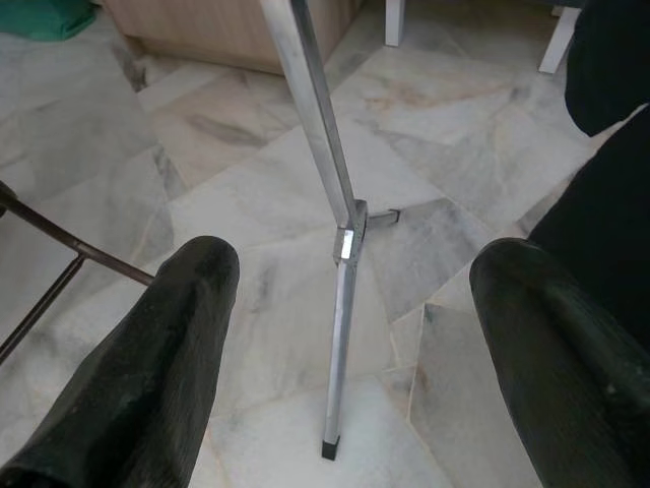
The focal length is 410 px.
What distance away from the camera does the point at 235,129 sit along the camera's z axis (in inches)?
39.01

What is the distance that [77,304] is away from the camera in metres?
0.801

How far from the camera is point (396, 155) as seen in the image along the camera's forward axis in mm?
908

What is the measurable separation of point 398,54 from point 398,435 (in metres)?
0.917

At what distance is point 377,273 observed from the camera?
77.5cm

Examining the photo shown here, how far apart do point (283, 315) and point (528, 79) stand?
2.638 ft

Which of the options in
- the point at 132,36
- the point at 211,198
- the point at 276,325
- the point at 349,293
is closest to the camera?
the point at 349,293

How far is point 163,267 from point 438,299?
70.1 centimetres

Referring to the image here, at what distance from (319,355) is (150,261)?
403 mm

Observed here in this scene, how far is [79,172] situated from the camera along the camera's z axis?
3.180 feet

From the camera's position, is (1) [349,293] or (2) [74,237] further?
(2) [74,237]

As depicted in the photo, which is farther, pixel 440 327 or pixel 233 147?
pixel 233 147

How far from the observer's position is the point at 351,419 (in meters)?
0.653

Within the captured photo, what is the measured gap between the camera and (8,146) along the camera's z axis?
1.041 metres

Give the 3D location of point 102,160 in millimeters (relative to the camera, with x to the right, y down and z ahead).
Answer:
(-546, -214, 981)

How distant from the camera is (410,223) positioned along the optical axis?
821mm

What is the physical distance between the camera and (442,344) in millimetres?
700

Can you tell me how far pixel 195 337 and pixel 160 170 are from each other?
0.969 m

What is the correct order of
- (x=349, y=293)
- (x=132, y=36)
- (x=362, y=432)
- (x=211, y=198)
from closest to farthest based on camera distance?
1. (x=349, y=293)
2. (x=362, y=432)
3. (x=211, y=198)
4. (x=132, y=36)

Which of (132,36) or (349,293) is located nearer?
(349,293)

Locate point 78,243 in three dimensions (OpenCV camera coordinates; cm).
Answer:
(-41.8, -0.7, 68.1)

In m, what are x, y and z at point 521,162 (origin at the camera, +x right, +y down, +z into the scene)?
(0.419, -0.182, 0.855)

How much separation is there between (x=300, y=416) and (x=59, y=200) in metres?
0.744
